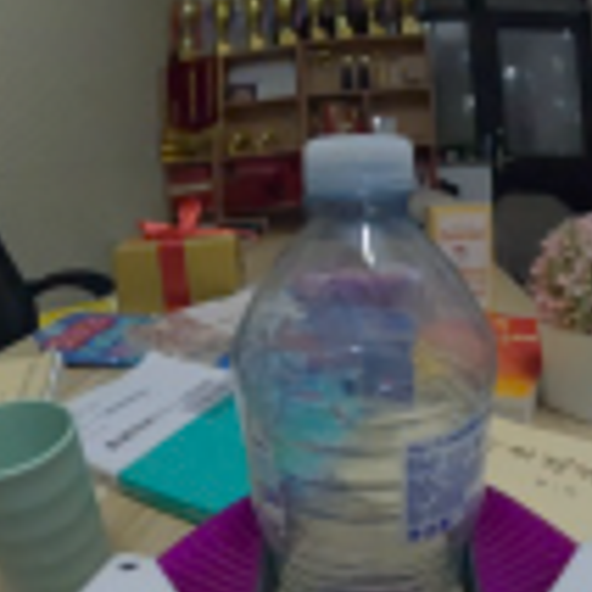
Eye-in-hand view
**Question:** What distance is the point at [511, 97] from the camera at (centimeters)? Return JSON.
**Answer:** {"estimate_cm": 303.6}

**Question:** What distance is the point at [326, 589] from the camera at (centimeters)? Return JSON.
**Answer:** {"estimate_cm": 11.2}

**Question:** What distance is the point at [175, 360] from the camera at (centimeters)? Return JSON.
**Answer:** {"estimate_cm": 52.9}

**Question:** What distance is the point at [561, 572] from the camera at (centimeters)? Return JSON.
**Answer:** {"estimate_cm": 8.1}

